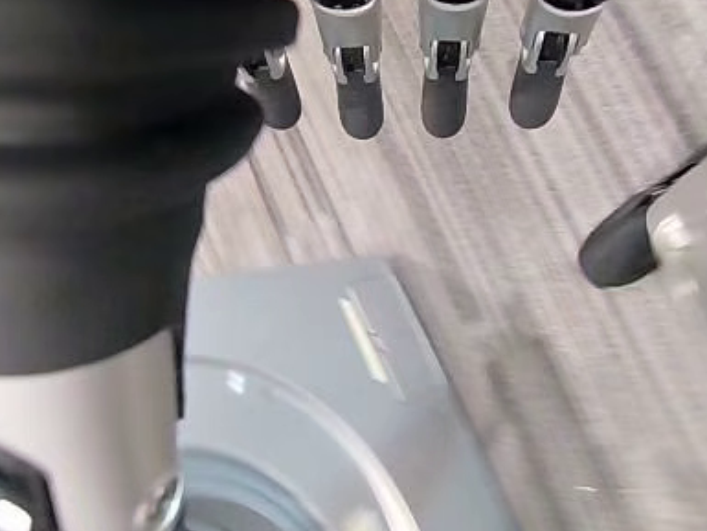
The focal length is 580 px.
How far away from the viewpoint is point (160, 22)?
51 millimetres

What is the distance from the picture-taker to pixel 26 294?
5.9 centimetres

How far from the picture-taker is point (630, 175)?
1.805ft

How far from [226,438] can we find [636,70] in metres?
0.488

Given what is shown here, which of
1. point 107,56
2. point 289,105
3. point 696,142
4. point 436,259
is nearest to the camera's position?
point 107,56

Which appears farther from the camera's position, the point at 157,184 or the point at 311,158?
the point at 311,158

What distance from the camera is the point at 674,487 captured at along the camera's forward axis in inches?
21.91

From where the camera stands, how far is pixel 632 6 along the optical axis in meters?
0.537

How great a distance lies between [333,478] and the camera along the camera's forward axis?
1.493 feet

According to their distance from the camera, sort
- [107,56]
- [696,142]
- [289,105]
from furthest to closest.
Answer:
[696,142], [289,105], [107,56]

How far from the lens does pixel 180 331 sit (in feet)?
0.254

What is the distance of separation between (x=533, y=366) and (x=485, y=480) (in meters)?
0.130

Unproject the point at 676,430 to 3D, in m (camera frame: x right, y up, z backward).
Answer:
(0.315, -0.161, -0.549)

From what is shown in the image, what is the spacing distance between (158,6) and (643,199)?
21.60 inches

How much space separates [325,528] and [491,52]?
487 mm

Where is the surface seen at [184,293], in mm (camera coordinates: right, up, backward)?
(-21, -3, -75)

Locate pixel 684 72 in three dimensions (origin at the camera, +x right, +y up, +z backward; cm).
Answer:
(30.7, 18.0, -52.1)

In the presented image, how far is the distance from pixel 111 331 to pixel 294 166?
2.311 ft

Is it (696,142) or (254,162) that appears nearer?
(696,142)

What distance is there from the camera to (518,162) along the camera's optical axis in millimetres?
602

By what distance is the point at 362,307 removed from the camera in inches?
22.07

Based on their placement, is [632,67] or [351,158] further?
[351,158]

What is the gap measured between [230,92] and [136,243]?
20 mm
